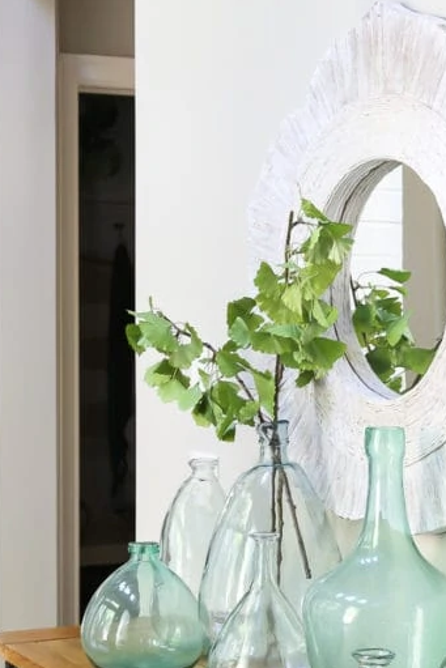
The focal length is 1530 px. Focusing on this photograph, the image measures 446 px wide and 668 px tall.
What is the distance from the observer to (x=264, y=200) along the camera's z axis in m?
2.72

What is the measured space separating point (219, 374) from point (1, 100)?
66.0 inches

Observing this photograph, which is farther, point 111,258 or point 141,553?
point 111,258

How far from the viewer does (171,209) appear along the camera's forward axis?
3.13 meters

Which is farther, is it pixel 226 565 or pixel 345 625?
pixel 226 565

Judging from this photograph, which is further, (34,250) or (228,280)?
(34,250)

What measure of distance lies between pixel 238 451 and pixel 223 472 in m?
0.07

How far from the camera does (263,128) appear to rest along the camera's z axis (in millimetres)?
2785

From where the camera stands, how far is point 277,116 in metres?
2.74

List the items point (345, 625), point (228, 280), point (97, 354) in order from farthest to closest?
point (97, 354)
point (228, 280)
point (345, 625)

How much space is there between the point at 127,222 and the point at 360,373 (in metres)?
3.20

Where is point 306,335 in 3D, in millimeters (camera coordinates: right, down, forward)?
(129, 2, 2370)

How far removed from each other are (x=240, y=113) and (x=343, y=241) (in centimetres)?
59

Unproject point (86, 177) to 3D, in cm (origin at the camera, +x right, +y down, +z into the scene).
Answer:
(-48, -55, 537)

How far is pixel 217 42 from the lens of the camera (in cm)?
295

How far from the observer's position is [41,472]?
165 inches

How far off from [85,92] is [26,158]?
481 millimetres

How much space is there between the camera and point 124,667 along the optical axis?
2.43 meters

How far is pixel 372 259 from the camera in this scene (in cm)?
245

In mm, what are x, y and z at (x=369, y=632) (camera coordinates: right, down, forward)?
(200, 406, 2074)

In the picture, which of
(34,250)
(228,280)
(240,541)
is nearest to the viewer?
(240,541)

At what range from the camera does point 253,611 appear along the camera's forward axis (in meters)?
2.20

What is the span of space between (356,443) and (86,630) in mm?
540
